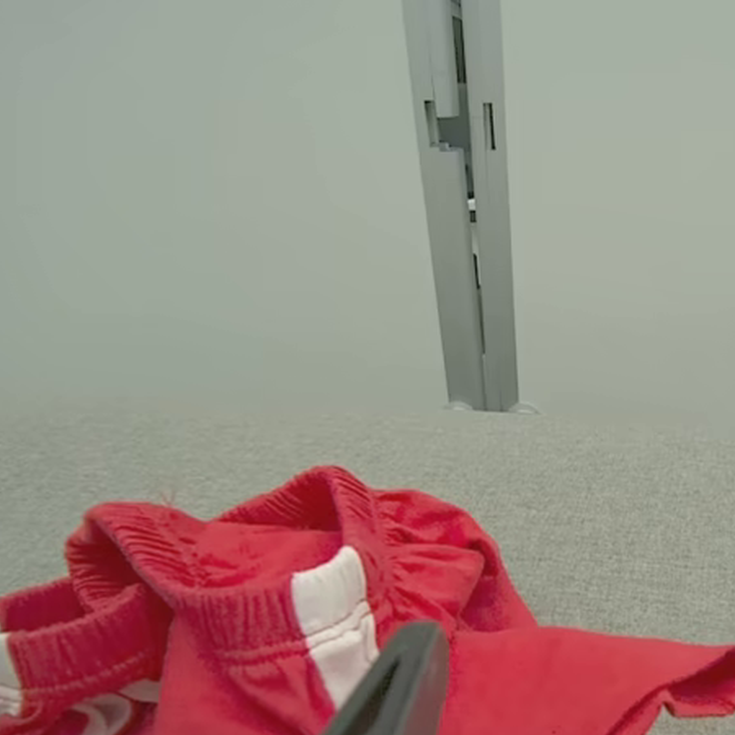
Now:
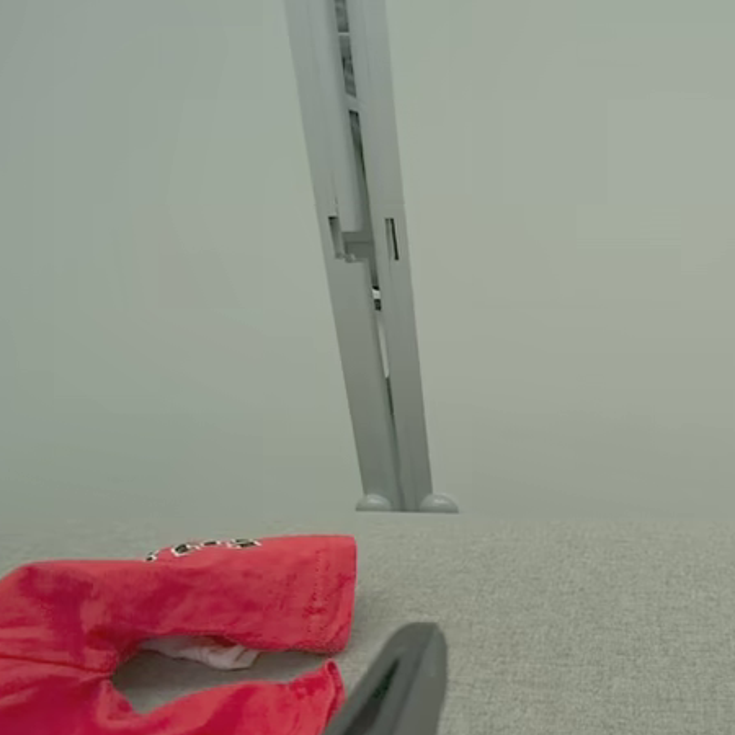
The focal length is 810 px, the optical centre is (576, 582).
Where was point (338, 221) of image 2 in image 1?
[434, 105]
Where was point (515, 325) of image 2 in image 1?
[613, 223]
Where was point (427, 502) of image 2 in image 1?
[511, 410]
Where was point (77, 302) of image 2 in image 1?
[165, 191]
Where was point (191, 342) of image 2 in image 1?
[279, 234]
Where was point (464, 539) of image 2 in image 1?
[568, 437]
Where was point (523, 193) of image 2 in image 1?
[630, 75]
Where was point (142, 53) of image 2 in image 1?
out of view
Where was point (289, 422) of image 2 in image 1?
[375, 321]
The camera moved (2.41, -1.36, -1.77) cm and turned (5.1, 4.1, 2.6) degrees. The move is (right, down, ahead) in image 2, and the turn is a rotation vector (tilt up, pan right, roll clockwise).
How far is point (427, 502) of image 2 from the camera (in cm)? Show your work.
In image 1: (511, 410)
Lens distortion: small
With the camera's turn undone = (511, 410) rotated by (-5.1, -4.1, -2.6) degrees = (448, 487)
Disparity in x = 448 - 427 = 21 px
Pixels from centre = 448 - 576 = -128 px
Depth = (focal length * move right - pixels from centre * move ahead) / disparity = (810 * 2.41 - (-128) * (-1.77)) / 21 = (1952.1 - 226.56) / 21 = 1725.54 / 21 = 82.2 cm
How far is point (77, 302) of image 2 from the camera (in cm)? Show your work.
In image 1: (165, 191)
Lens distortion: too large to triangulate
Estimated depth ~ 76.0 cm
